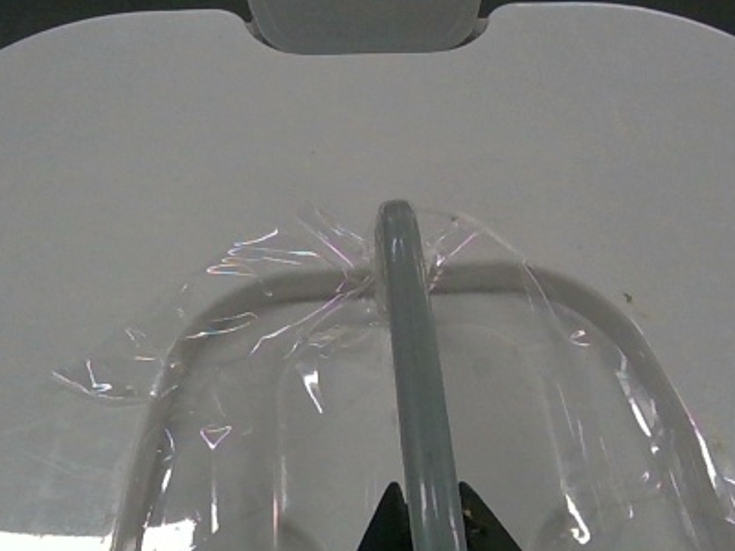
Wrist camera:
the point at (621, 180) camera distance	6.3 inches
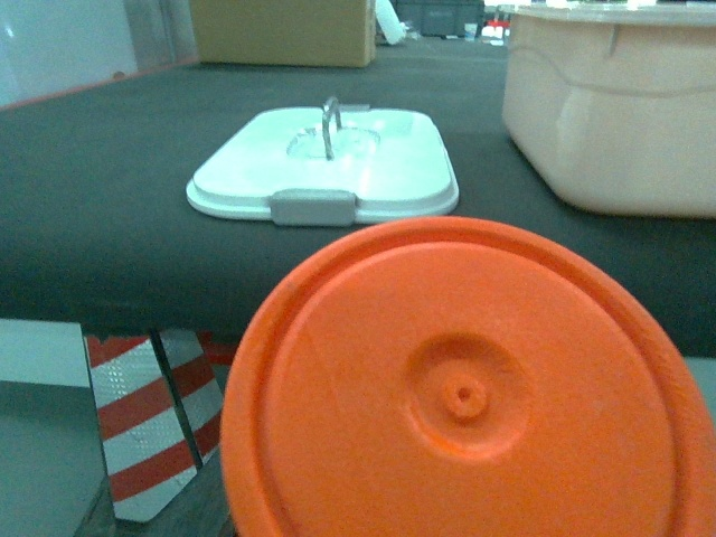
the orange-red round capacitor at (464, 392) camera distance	2.9 inches
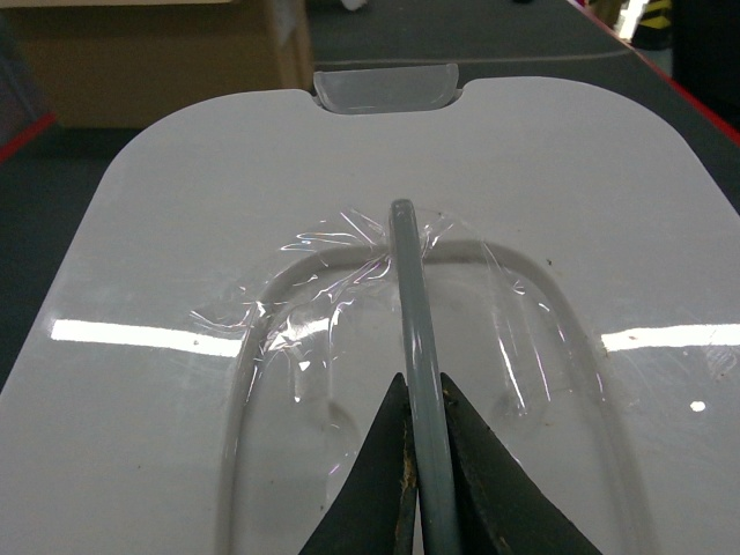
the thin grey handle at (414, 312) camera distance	3.5 inches
